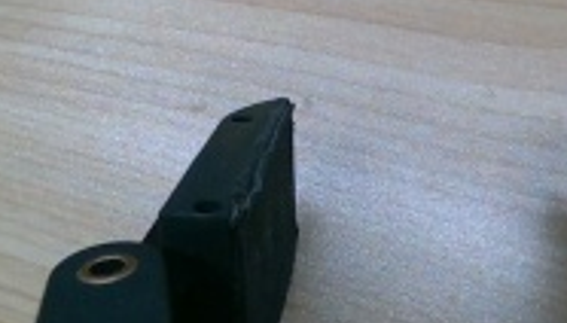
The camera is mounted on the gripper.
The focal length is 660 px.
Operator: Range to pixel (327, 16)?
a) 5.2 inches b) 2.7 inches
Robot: a
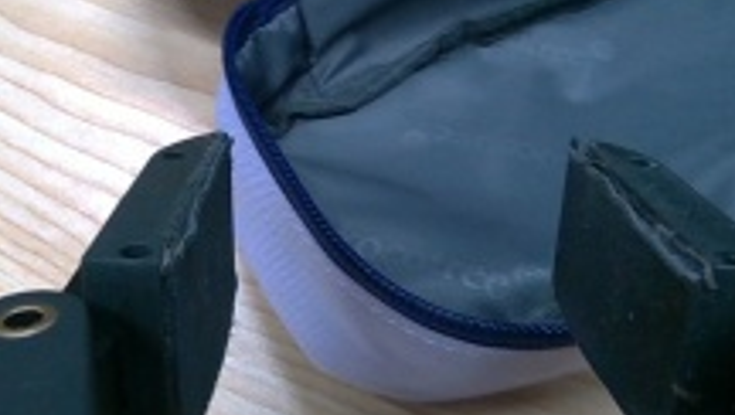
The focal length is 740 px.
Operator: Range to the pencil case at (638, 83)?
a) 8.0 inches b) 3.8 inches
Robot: a
